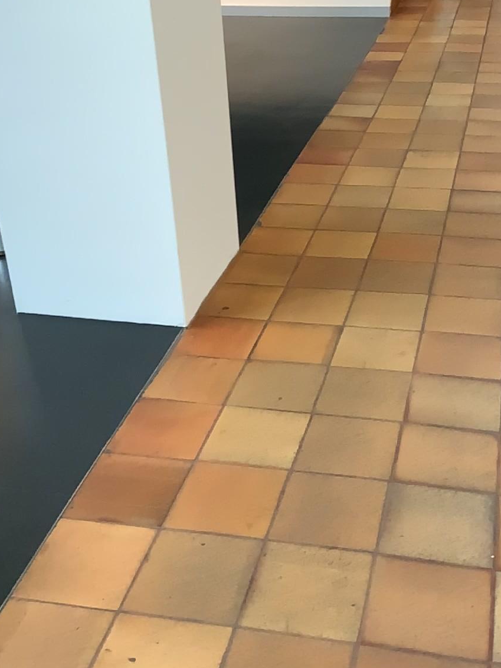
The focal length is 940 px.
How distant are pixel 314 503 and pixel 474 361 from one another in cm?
77

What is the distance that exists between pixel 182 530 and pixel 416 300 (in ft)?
4.12

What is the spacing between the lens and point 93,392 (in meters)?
2.72

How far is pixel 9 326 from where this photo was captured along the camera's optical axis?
3104 mm

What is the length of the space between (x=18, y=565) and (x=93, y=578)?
0.18 m

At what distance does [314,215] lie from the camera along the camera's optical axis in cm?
377

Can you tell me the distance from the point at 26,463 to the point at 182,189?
955 millimetres

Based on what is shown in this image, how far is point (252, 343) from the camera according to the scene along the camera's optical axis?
2.90m

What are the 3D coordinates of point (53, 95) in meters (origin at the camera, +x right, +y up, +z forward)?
(-0.58, 0.70, 2.75)

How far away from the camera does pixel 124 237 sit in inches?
115

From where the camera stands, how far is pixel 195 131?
294 cm

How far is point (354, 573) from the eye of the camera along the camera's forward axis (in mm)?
2027

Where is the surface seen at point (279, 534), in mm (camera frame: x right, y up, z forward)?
(67, -450, 2158)

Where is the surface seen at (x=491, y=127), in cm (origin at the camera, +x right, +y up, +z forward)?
(120, 103, 457)

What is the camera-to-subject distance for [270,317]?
120 inches

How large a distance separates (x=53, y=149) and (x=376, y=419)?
4.12 ft

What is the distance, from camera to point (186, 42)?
9.23ft
